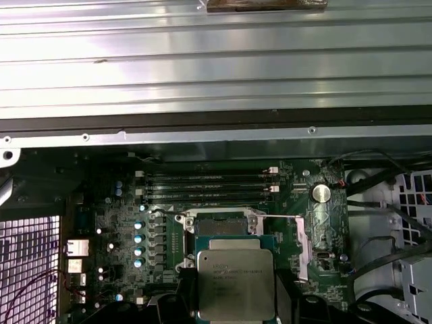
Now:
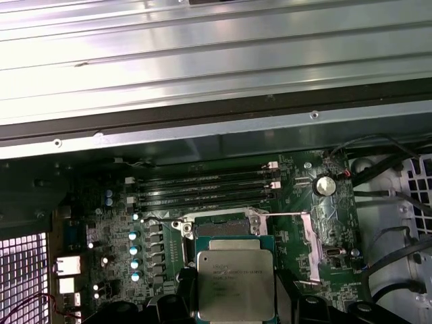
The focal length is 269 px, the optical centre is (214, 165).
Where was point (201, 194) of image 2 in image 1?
[204, 192]
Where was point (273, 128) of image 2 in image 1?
[275, 139]
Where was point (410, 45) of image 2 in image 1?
[412, 66]
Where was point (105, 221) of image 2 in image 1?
[113, 209]
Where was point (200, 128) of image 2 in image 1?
[210, 134]
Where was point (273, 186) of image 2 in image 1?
[272, 190]
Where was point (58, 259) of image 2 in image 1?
[68, 241]
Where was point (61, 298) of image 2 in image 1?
[68, 276]
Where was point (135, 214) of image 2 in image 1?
[142, 206]
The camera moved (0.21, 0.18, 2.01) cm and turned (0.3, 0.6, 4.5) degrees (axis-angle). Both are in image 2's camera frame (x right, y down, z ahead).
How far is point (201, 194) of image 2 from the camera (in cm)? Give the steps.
In image 1: (204, 192)
Lens distortion: small
Corrected for the turn = (204, 192) rotated by (-0.3, -0.6, -4.5) degrees = (203, 194)
Parallax in x = 203 - 201 = 2 px, too small to triangulate
Depth: about 28.4 cm
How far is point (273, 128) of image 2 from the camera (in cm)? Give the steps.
In image 1: (275, 139)
Lens distortion: small
Corrected for the turn = (275, 139) rotated by (-0.3, -0.6, -4.5) degrees = (270, 136)
Parallax in y = 136 - 128 = 8 px, too small to triangulate
Depth: about 14.0 cm
